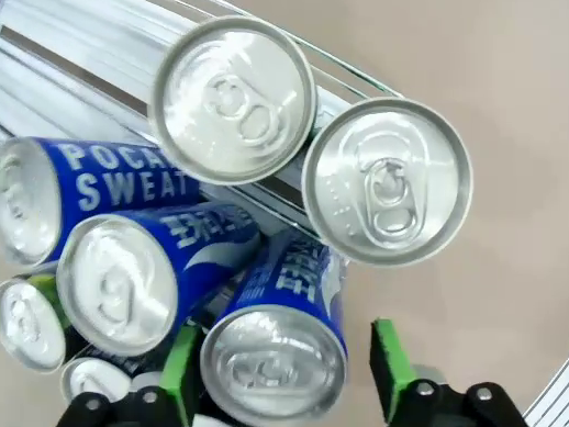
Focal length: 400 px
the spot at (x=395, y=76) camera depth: 9.5 inches
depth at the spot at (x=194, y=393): 5.0 inches
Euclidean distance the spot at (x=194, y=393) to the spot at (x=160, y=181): 4.5 inches
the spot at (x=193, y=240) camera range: 6.1 inches
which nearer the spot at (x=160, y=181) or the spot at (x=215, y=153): The spot at (x=215, y=153)
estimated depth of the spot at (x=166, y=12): 9.7 inches
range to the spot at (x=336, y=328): 5.3 inches
